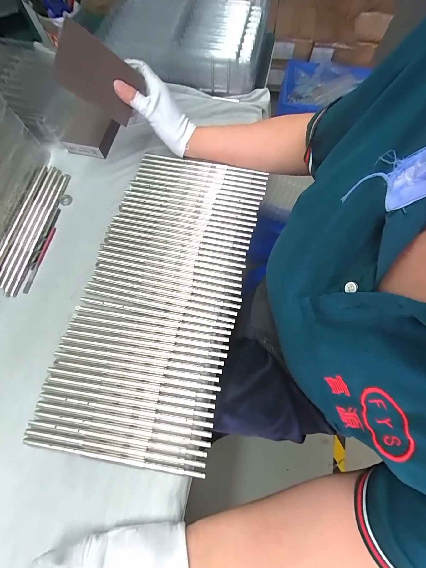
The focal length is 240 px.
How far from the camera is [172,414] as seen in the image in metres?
0.286

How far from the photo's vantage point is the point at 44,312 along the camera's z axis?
0.339m

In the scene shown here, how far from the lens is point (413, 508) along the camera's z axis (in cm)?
19.4

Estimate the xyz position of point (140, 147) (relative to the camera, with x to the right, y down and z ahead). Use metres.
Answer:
(-0.126, -0.236, 0.417)

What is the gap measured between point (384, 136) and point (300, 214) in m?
0.088

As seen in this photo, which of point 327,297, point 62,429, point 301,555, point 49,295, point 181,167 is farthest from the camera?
point 181,167

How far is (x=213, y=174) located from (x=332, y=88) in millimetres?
1117

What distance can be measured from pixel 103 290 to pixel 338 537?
1.236 feet

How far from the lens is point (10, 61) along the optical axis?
17.12 inches

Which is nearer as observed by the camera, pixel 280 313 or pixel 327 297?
pixel 327 297

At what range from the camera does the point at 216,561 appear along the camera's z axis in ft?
0.737

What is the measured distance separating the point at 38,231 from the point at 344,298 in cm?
42.4

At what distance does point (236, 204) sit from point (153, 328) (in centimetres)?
22.4

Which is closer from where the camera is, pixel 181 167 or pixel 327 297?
pixel 327 297

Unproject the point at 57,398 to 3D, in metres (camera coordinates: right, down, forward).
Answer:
(-0.190, 0.140, 0.295)

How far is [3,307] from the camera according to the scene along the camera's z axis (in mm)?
340

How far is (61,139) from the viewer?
41.3 cm

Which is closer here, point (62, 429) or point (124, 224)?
point (62, 429)

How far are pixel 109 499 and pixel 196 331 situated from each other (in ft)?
0.660

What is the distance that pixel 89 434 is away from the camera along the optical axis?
0.281 metres

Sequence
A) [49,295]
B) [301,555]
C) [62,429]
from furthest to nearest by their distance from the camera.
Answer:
1. [49,295]
2. [62,429]
3. [301,555]

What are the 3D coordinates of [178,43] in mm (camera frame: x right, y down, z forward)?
(-57, -396, 399)

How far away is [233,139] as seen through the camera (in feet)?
1.195
